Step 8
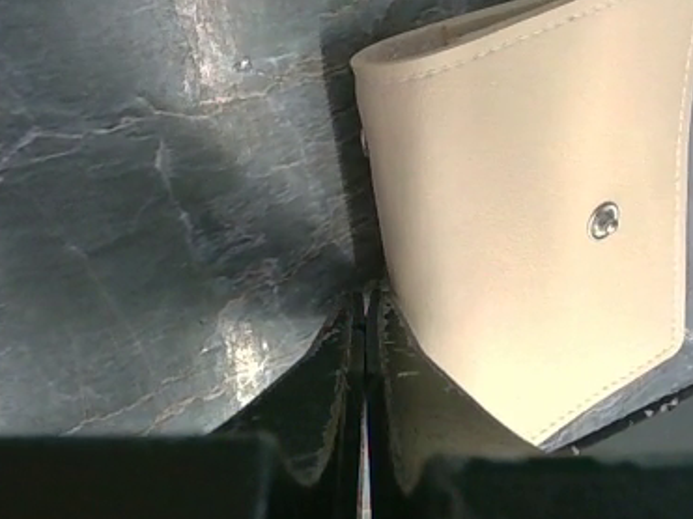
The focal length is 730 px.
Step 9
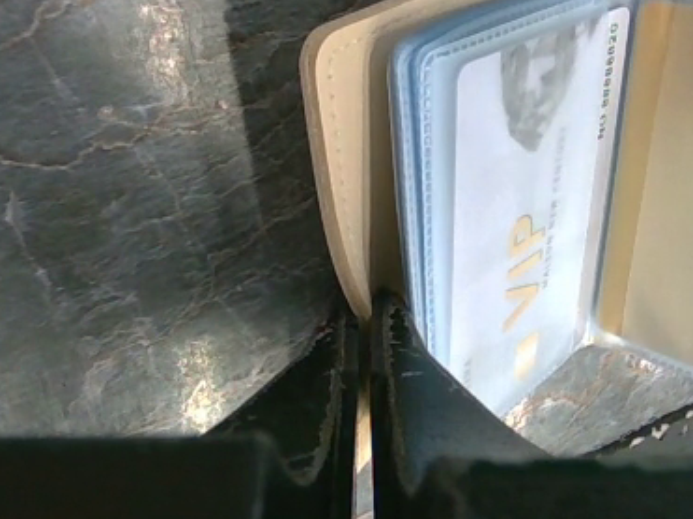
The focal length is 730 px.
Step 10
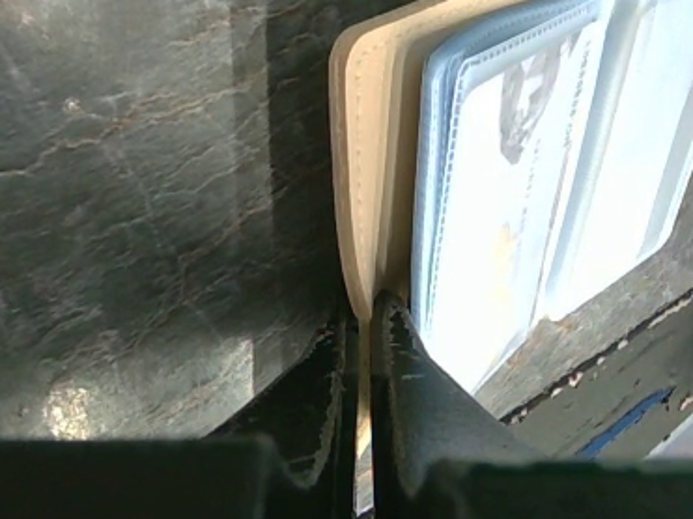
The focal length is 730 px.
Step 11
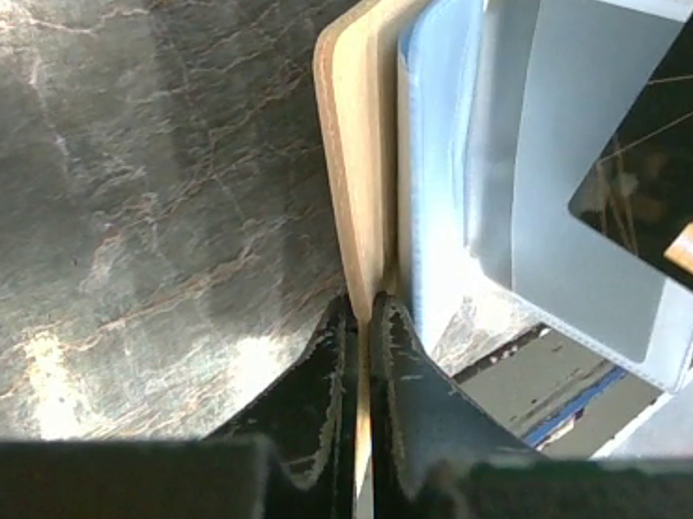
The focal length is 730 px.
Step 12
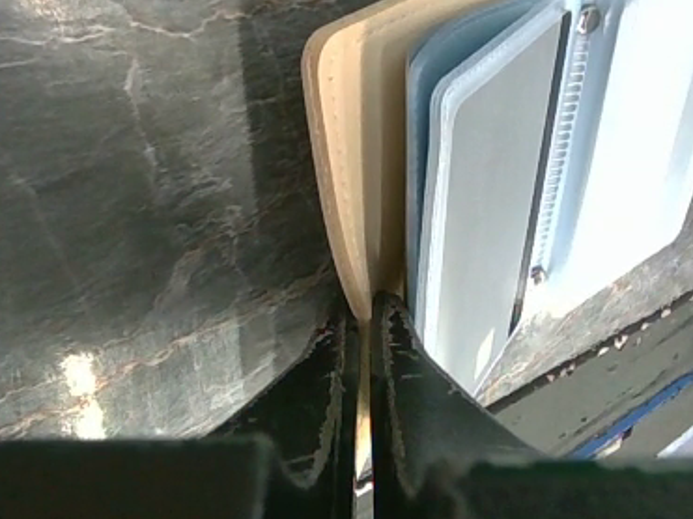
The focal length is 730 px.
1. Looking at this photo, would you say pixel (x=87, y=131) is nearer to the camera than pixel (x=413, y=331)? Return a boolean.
True
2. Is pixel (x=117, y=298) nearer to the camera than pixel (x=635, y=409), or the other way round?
Pixel (x=117, y=298)
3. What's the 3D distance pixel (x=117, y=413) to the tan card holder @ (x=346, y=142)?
Approx. 2.5 inches
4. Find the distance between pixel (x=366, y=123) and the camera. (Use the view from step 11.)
Approx. 4.6 inches
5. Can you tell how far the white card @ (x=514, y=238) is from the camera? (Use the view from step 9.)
Approx. 5.6 inches
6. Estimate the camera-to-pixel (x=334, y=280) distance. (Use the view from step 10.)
Approx. 5.8 inches
